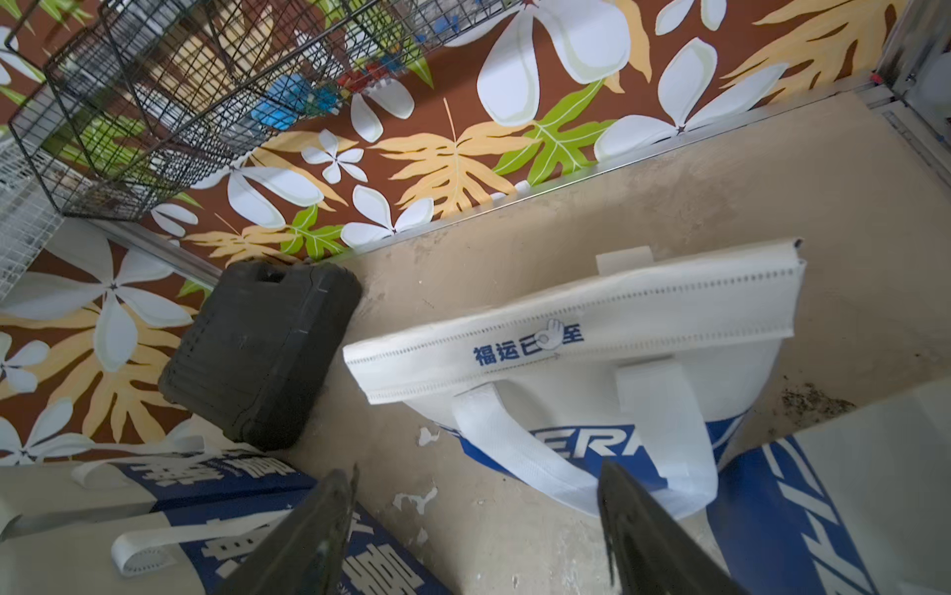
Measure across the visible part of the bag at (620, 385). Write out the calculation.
Actual size ≈ 19.2 cm
Opposite edges: (369, 401), (768, 376)
Size in the image = √((768 - 369)² + (401 - 376)²) = 400 px
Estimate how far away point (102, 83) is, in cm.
41.0
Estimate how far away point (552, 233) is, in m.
0.479
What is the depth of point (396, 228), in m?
0.659
